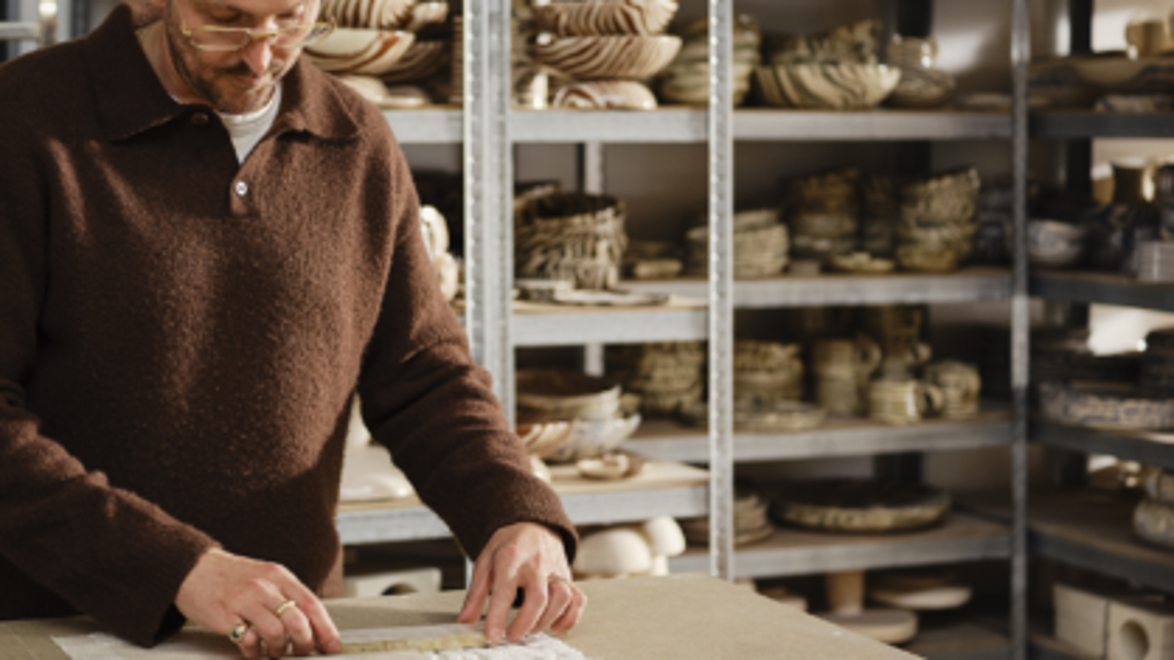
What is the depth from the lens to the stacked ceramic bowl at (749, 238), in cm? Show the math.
Edge pixels: (685, 244), (789, 241)
Physical size across the view ≈ 20.8 cm
Apparent size = √((789 − 685)² + (244 − 241)²) = 104 px
Focal length ≈ 1670 px
Distance = focal length × physical size ÷ apparent size = 1670 × 20.8 ÷ 104 = 334.0 cm
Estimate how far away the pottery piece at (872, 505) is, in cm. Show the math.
Edge pixels: (773, 505), (950, 505)
Physical size across the view ≈ 36.6 cm
Apparent size = 950 − 773 = 177 px
Distance = focal length × physical size ÷ apparent size = 1670 × 36.6 ÷ 177 = 345.3 cm
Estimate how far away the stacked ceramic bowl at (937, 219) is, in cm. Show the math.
Edge pixels: (941, 174), (941, 271)
Physical size across the view ≈ 20.1 cm
Apparent size = 271 − 174 = 97 px
Distance = focal length × physical size ÷ apparent size = 1670 × 20.1 ÷ 97 = 346.1 cm
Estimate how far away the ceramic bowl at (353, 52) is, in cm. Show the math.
Edge pixels: (305, 49), (405, 53)
Physical size across the view ≈ 15.6 cm
Apparent size = √((405 − 305)² + (53 − 49)²) = 100 px
Distance = focal length × physical size ÷ apparent size = 1670 × 15.6 ÷ 100 = 260.5 cm
